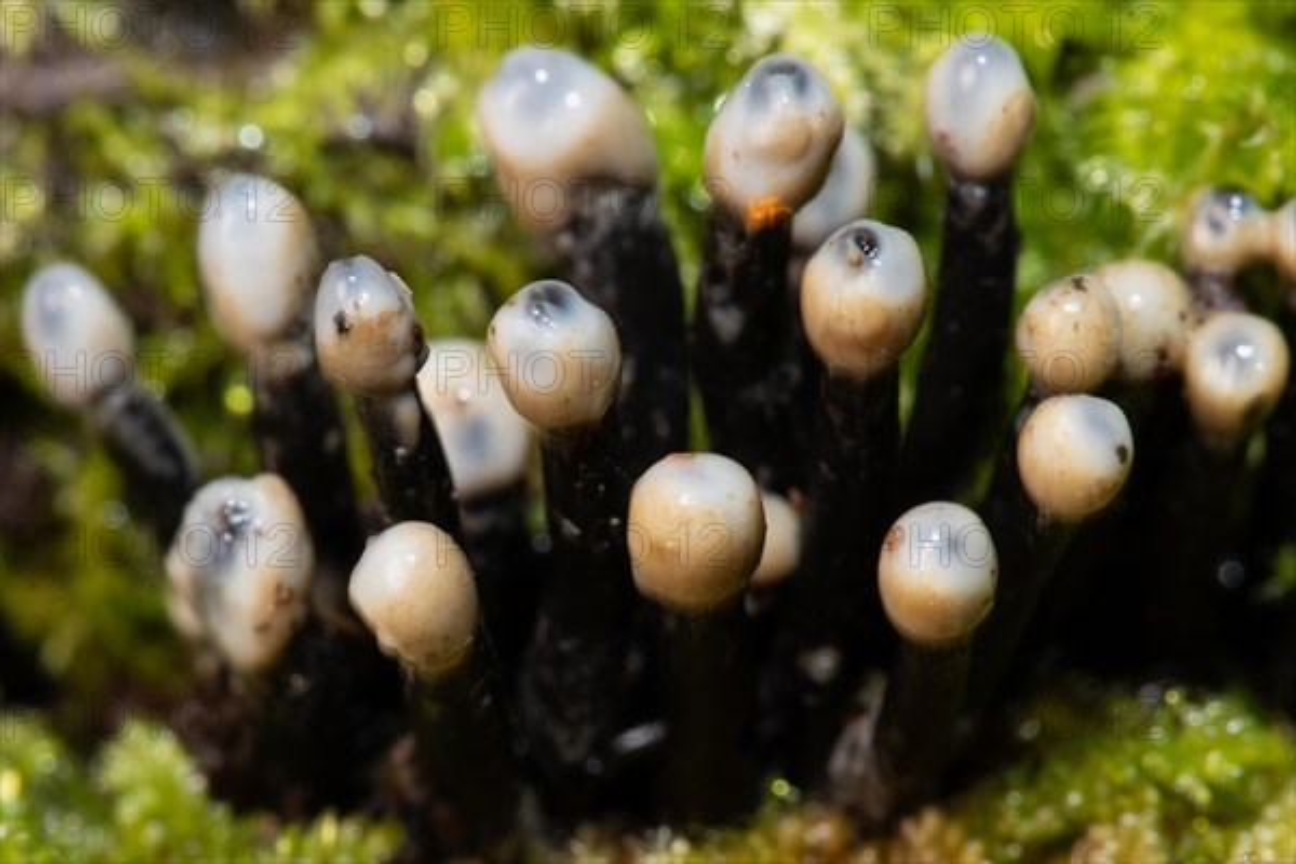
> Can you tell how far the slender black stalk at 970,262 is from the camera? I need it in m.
I'd say 0.053 meters.
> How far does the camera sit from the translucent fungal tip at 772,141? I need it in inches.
Roughly 1.9 inches.
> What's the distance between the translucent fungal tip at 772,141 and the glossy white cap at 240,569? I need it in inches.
I'd say 0.6 inches.
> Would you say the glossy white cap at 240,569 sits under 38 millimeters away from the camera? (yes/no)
No.
